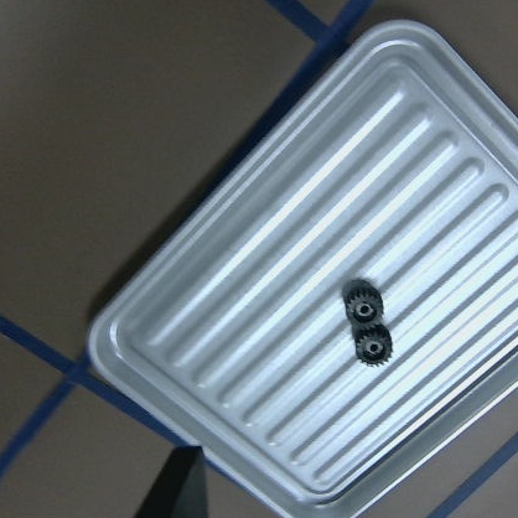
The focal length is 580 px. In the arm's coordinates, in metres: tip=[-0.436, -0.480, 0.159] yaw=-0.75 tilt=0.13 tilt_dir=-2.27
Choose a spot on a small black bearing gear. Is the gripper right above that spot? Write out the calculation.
Small black bearing gear: at (374, 342)
Where the gripper would land: (353, 278)
Error right in the picture ≈ 0.011 m
Error up in the picture ≈ -0.035 m
Picture right, in the arm's axes = (cos(yaw), sin(yaw)) = (cos(-0.75), sin(-0.75)) = (0.732, -0.682)
Picture up, in the arm's axes = (-sin(yaw), cos(yaw)) = (0.682, 0.732)
Move = error right * picture right + error up * picture up = 0.011 * (0.732, -0.682) + (-0.035) * (0.682, 0.732) = (-0.016, -0.033) m
Goal = tip + move = (-0.436, -0.480) + (-0.016, -0.033) = (-0.452, -0.513) m
Distance to move = sqrt((-0.016)^2 + (-0.033)^2) = 0.037 m
Lined up (within 0.02 m)? 0.037 >= 0.02, so no
